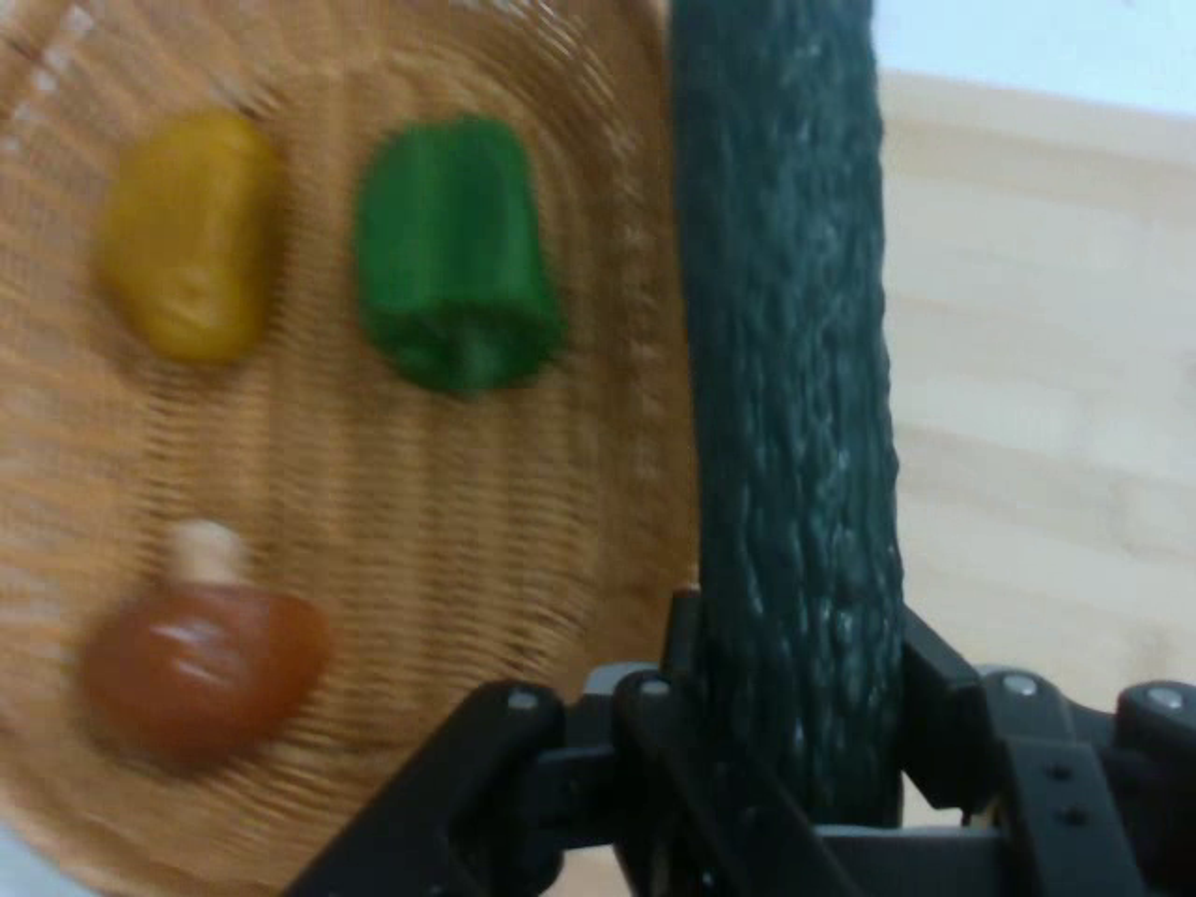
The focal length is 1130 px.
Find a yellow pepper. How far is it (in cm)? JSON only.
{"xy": [191, 230], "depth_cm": 37.7}
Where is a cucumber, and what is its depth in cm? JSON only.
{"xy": [791, 376], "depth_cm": 14.3}
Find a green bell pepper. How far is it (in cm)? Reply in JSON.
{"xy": [455, 253], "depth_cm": 35.2}
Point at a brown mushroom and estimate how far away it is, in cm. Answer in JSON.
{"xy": [195, 669], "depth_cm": 34.3}
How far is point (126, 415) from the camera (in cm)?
40.7
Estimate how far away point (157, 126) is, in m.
0.394
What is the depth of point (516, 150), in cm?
36.5
